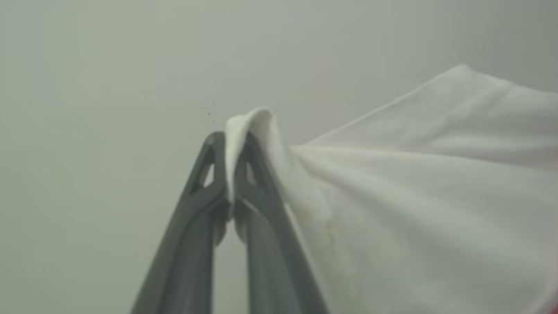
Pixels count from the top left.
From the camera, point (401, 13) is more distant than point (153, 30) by 0.102 meters.
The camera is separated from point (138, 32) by 0.338 meters.
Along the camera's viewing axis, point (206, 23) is 0.351 meters out.
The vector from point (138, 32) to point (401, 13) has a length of 0.333 meters.
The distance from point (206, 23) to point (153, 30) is 0.058 meters.
